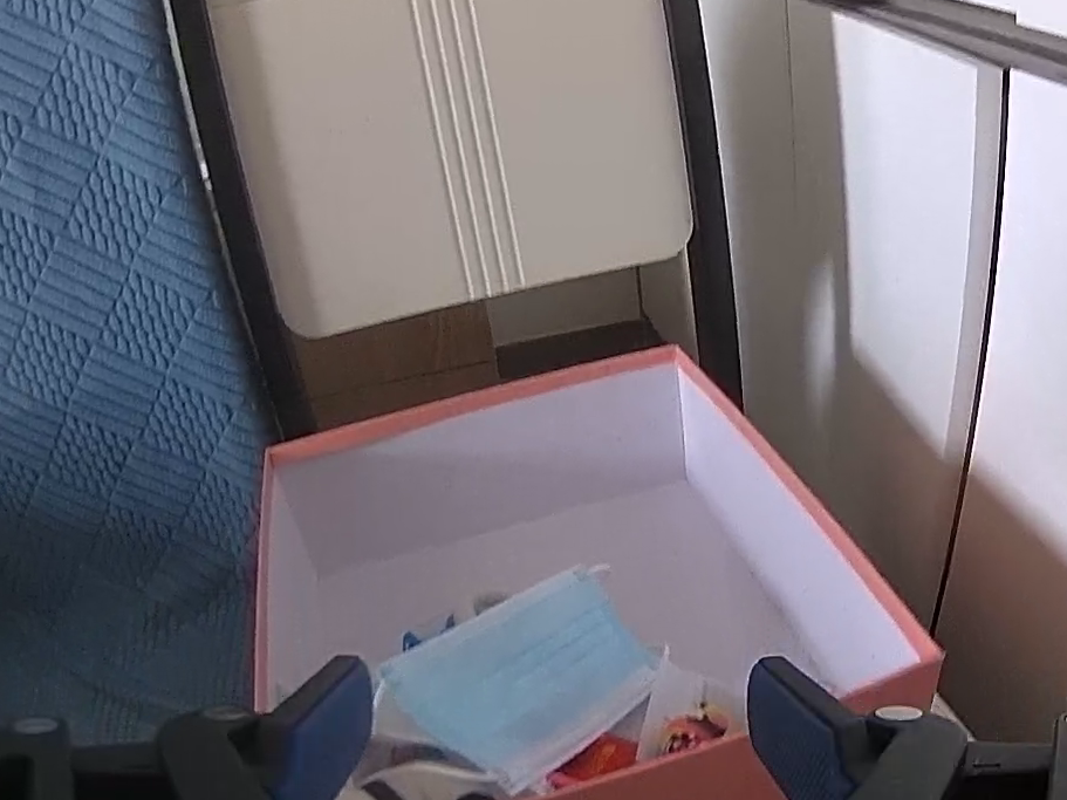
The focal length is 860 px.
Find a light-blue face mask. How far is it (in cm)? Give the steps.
Pixel: (522, 684)
Edge pixels: (477, 615), (577, 751)
Size in the image = √((577 − 477)² + (751 − 615)²) = 169 px
True size ≈ 9.1 cm
Distance = focal length × true size / size in the image = 860 × 9.1 / 169 = 46.3 cm
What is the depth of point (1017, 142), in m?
0.39
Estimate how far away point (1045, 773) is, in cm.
7.8
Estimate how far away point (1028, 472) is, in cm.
45.9
